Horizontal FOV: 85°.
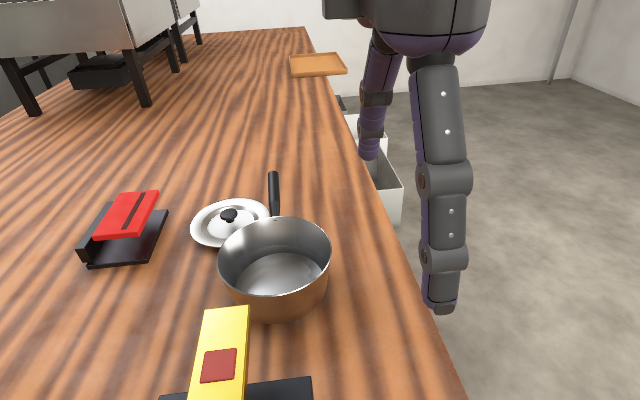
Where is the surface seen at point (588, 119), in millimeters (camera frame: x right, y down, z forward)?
(2287, -686, 2985)

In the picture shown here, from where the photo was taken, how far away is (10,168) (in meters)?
1.000

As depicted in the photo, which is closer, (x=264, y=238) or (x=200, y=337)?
(x=200, y=337)

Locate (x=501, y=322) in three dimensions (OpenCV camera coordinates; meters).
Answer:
(0.737, 0.497, 1.423)

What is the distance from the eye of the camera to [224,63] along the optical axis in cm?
189.6

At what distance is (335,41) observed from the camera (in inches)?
134.90

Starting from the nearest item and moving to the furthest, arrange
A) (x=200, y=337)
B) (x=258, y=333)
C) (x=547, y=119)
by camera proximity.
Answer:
(x=200, y=337)
(x=258, y=333)
(x=547, y=119)

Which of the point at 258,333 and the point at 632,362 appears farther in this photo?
the point at 632,362

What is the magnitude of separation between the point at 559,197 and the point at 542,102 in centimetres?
170.0

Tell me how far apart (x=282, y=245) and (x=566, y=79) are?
449.2cm

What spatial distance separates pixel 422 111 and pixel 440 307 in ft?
0.282

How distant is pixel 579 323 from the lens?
4.602 ft

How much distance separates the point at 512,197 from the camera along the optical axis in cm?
212.0

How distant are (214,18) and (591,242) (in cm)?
332.1

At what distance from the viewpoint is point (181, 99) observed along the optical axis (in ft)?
4.698

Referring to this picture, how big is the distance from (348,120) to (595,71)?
2787 millimetres

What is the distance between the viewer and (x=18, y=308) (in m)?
0.582

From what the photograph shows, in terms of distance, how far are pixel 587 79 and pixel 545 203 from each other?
2.542m

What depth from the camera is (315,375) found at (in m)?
0.466

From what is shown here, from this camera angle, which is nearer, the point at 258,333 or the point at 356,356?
the point at 356,356

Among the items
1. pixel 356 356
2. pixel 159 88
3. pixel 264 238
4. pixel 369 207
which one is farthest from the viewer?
pixel 159 88

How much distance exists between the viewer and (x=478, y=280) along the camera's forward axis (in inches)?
63.28

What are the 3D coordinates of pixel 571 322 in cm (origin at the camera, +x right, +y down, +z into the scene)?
(101.0, 49.2, 140.8)
